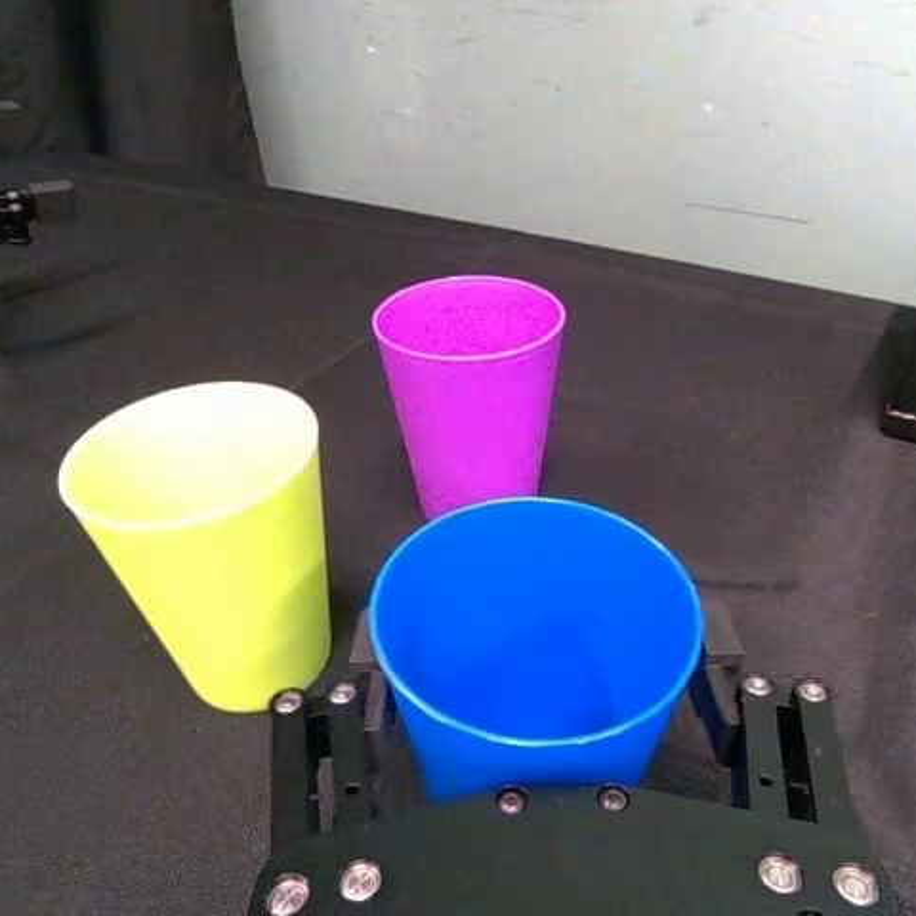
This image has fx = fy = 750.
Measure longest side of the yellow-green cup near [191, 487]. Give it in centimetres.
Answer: Probably 9.1 cm.
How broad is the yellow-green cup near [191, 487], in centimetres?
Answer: Looks like 5.5 cm.
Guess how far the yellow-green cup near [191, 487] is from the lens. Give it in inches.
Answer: Approximately 8.6 in.
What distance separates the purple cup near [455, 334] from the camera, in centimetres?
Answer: That's 28.3 cm.
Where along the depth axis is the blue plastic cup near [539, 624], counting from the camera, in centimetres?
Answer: Somewhere near 19.1 cm.
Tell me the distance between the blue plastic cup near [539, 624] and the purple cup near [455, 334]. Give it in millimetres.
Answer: The distance is about 132 mm.
